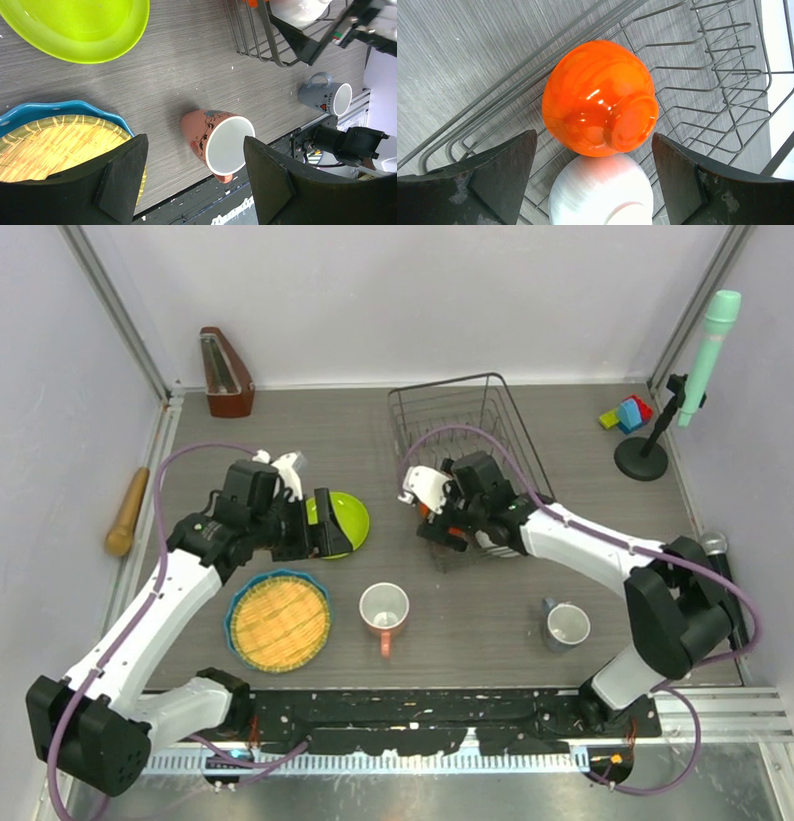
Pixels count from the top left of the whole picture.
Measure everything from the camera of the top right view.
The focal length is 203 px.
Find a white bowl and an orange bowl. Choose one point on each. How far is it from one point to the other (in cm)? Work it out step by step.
White bowl: pixel (603, 187), depth ≈ 18.3 cm
Orange bowl: pixel (600, 98), depth ≈ 15.0 cm
Offset in the image plane ≈ 7.9 cm
Depth offset = 18.3 - 15.0 = 3.3 cm
Straight-line distance = √(offset in the image plane² + depth offset²) = √(7.9² + 3.3²) = 8.6 cm
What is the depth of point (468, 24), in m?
0.176
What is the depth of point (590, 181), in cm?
18.7
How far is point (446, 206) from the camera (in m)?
0.062
